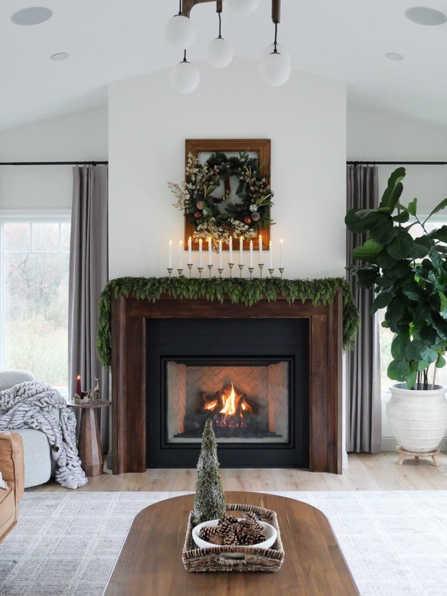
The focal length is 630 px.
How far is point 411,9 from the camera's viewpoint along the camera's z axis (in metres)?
3.28

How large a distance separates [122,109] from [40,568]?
10.7 feet

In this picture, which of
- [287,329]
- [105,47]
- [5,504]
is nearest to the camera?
[5,504]

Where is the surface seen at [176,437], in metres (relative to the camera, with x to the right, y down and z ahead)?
(-0.36, 1.08, 4.86)

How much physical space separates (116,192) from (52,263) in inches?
42.0

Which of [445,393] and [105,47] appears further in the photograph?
[445,393]

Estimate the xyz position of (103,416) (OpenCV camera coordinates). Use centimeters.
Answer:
(-100, 99, 521)

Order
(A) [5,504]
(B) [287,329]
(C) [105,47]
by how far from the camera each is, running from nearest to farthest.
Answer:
(A) [5,504] < (C) [105,47] < (B) [287,329]

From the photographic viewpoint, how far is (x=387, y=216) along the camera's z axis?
427 cm

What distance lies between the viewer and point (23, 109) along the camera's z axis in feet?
16.1

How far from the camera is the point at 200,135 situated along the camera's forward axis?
15.8ft

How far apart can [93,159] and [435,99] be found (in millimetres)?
2794

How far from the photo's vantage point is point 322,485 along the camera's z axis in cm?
441

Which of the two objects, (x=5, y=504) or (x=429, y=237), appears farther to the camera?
(x=429, y=237)

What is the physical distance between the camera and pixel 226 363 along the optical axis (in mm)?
4805

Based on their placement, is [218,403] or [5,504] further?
[218,403]

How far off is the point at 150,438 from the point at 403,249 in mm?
2340

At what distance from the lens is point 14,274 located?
547cm

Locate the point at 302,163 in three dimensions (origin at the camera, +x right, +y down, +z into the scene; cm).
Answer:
(61, -103, 480)

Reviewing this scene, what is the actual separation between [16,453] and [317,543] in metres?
1.60

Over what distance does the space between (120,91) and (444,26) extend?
2.43 meters

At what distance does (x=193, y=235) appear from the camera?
15.5ft

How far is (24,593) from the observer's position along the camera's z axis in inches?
113
